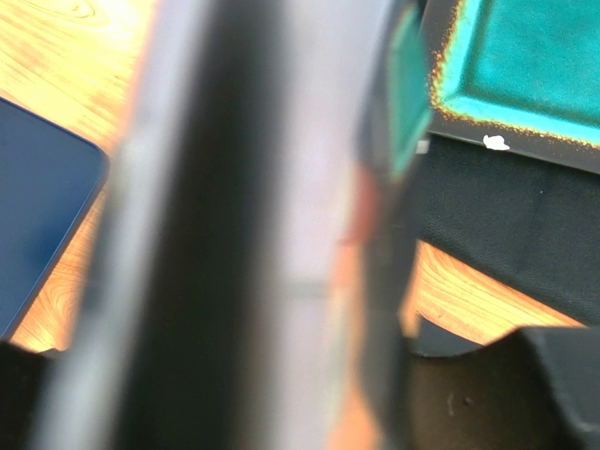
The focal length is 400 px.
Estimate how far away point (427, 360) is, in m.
0.047
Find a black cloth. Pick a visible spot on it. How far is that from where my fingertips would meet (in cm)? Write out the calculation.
Where the fingertips would meet: pixel (275, 270), depth ~ 14.9 cm
Black cloth: pixel (534, 219), depth ~ 26.9 cm
Forward = object depth - fingertip depth = 26.9 - 14.9 = 12.0 cm
Right of the fingertips ~ 17.3 cm
Down from the fingertips ~ -2.0 cm
Distance = sqrt(forward**2 + right**2 + down**2) = sqrt(12.0**2 + 17.3**2 + (-2.0)**2) = 21.1 cm
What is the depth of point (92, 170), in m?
0.319
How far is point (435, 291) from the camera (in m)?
0.275
